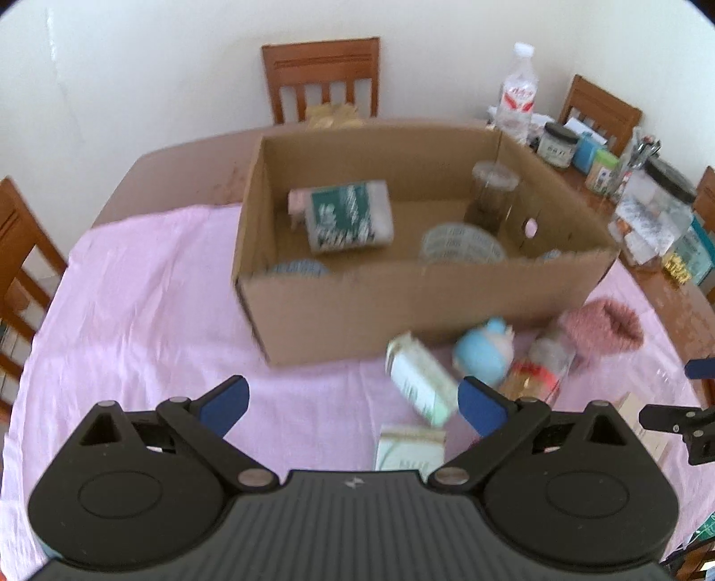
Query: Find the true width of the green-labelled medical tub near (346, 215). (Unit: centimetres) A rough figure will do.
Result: I'd say 8 centimetres.
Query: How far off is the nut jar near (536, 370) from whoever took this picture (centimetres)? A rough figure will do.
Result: Estimated at 21 centimetres.
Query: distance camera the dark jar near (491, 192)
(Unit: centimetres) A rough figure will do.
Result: The depth is 28 centimetres.
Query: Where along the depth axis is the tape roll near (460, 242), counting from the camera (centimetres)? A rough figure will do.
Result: About 31 centimetres.
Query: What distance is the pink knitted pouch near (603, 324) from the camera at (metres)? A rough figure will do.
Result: The pink knitted pouch near (603, 324) sits about 0.19 metres away.
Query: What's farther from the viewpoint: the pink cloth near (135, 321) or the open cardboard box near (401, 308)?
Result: The farther one is the pink cloth.
